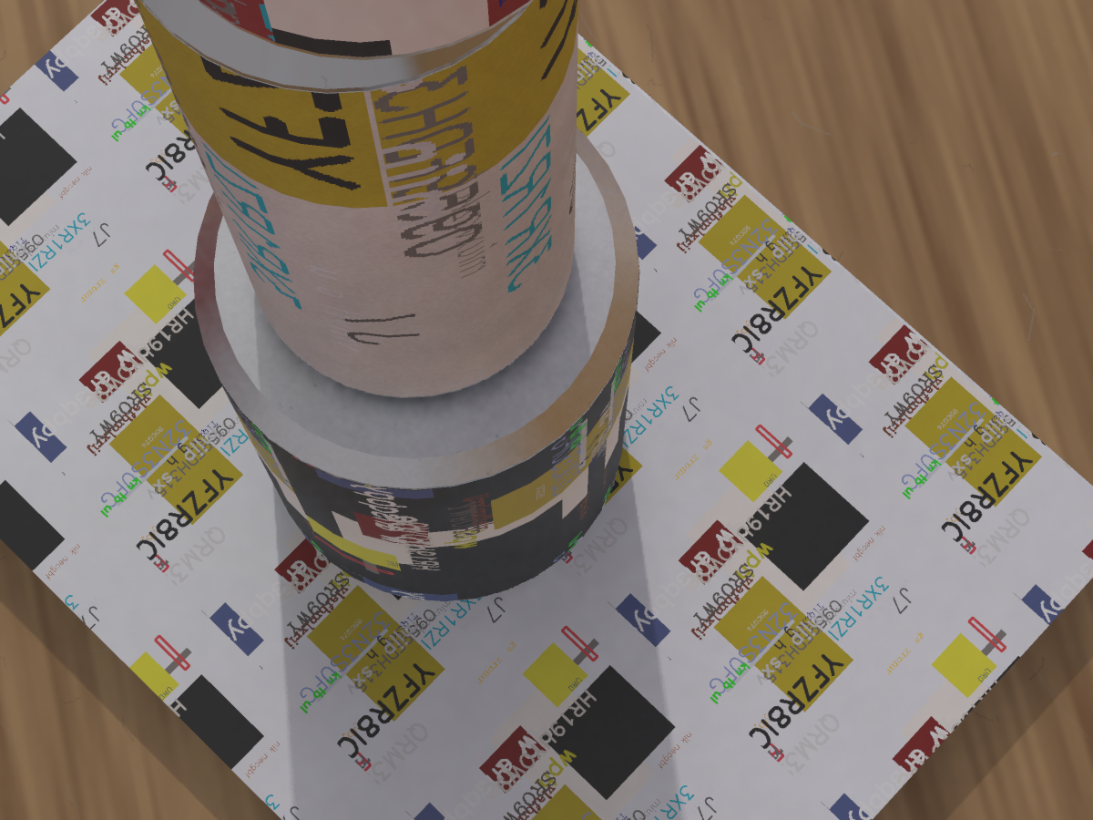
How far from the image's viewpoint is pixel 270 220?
0.301m

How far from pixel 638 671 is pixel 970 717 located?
0.070 meters

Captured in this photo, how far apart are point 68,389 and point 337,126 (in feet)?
0.804

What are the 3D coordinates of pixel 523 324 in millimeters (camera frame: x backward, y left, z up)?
(-359, 4, 13)

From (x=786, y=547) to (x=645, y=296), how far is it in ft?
0.202

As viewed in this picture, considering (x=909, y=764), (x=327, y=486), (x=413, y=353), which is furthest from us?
(x=909, y=764)

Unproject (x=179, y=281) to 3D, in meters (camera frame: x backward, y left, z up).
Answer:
(-0.497, 0.078, 0.028)

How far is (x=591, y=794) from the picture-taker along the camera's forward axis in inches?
18.45

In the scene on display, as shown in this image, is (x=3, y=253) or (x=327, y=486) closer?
(x=327, y=486)

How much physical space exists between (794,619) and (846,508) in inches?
1.02

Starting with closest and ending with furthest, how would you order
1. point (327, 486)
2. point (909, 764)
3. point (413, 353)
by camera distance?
1. point (413, 353)
2. point (327, 486)
3. point (909, 764)

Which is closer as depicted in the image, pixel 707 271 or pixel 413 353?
pixel 413 353

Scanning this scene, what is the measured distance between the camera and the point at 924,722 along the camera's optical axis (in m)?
0.472

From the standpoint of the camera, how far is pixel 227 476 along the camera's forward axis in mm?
486

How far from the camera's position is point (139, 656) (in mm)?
476

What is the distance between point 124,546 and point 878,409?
16.0 centimetres

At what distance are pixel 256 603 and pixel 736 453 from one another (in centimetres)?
10.4

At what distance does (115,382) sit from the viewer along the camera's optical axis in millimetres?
491

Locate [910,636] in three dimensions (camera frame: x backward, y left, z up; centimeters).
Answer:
(-47.6, -7.4, -4.6)

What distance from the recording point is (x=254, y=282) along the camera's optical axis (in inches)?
13.87

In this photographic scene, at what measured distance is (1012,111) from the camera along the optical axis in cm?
51.6

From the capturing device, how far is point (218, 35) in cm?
25.0
